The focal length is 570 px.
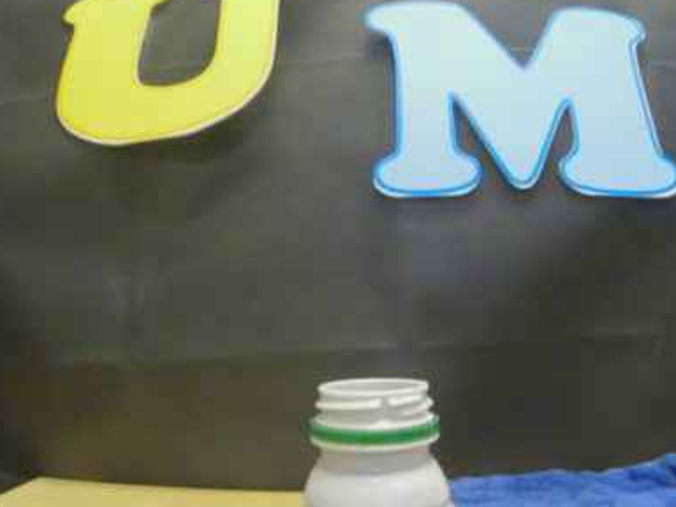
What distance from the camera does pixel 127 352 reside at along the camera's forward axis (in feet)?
1.85

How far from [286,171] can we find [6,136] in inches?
14.52

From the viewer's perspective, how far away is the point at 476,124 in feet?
1.88

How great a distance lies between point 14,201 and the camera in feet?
1.93

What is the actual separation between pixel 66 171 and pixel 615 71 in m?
0.65

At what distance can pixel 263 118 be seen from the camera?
0.59 meters

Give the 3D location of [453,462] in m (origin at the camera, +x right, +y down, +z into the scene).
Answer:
(0.122, 0.245, 0.537)

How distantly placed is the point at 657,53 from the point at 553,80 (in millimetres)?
181

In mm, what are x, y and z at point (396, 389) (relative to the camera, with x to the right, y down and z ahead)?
(17, 43, 152)

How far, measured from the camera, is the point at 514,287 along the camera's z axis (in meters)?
0.56

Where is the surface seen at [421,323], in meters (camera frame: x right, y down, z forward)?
(0.085, 0.078, 0.553)

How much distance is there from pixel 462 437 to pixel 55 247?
50.9cm

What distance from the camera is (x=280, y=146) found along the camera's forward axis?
58.1 centimetres

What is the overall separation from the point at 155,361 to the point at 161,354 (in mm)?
11

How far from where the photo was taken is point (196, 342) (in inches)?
22.08

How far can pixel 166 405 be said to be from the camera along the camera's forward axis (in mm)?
562

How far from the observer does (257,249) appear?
0.57 metres

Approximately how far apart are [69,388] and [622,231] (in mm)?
653
